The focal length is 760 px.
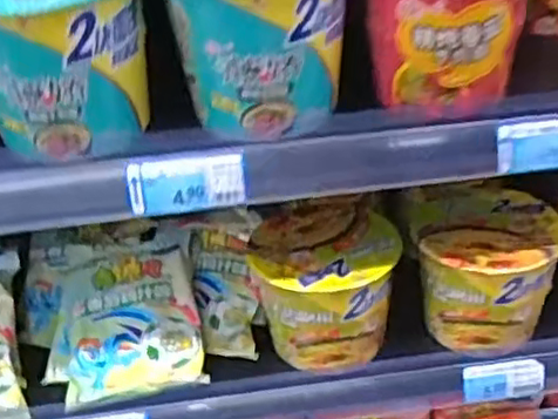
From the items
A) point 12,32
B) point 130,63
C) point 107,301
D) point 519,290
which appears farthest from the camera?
point 107,301

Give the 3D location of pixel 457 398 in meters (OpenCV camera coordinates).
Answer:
(0.171, 0.180, 0.703)

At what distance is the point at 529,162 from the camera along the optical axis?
1.885ft

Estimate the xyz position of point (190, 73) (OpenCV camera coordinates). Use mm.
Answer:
(-62, -95, 553)

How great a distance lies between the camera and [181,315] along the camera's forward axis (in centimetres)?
71.4

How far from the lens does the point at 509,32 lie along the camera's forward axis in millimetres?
529

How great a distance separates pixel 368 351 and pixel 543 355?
0.551 feet

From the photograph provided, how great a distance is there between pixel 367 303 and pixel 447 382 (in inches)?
4.85

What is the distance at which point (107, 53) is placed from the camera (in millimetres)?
521

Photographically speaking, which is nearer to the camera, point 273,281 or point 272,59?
point 272,59

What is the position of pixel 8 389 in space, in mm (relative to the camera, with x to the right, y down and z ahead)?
(-243, 162, 683)

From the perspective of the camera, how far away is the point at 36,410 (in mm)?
684

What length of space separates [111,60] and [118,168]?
3.01 inches

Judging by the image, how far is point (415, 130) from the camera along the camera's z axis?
0.567m

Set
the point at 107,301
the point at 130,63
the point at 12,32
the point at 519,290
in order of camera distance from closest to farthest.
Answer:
1. the point at 12,32
2. the point at 130,63
3. the point at 519,290
4. the point at 107,301

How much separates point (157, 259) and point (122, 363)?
0.105m

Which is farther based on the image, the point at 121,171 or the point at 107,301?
the point at 107,301

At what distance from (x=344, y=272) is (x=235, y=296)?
5.75 inches

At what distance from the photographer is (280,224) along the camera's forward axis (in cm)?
71.7

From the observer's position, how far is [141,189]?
1.828 feet

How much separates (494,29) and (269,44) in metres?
0.154

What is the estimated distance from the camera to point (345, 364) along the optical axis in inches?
27.24

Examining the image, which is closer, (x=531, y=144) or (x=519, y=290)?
(x=531, y=144)
